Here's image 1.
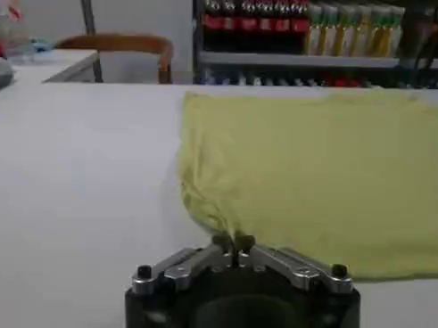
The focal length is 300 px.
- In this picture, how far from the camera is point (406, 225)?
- about 262 mm
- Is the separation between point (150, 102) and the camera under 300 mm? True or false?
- false
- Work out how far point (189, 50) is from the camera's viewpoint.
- about 1796 mm
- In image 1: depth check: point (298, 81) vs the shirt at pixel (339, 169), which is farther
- point (298, 81)
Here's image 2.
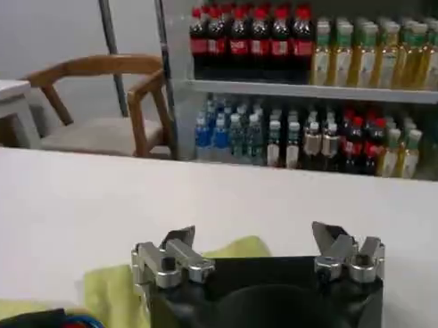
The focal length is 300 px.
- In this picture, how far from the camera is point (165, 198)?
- about 330 mm
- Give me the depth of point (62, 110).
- about 1426 mm
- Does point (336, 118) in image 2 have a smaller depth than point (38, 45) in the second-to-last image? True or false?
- false
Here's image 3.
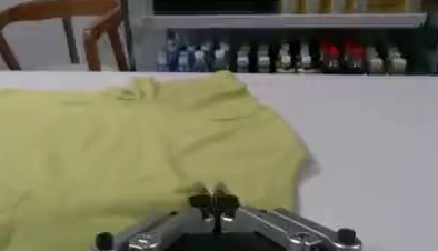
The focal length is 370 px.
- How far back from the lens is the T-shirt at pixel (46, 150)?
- about 360 mm
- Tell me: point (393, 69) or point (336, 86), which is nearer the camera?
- point (336, 86)
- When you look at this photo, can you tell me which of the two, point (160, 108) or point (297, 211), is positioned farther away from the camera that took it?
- point (160, 108)
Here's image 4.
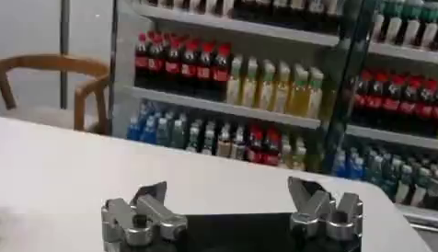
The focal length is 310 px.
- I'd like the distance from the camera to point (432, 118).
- about 1310 mm
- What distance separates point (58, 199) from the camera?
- about 440 mm
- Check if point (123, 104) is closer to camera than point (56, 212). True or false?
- false
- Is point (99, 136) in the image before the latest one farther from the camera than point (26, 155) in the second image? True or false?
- false
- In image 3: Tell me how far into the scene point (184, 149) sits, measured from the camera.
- about 351 mm
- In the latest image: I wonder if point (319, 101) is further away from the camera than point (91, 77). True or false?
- false
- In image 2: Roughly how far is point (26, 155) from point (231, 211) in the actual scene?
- about 328 mm
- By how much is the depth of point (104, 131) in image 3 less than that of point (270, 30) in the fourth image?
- 875 mm
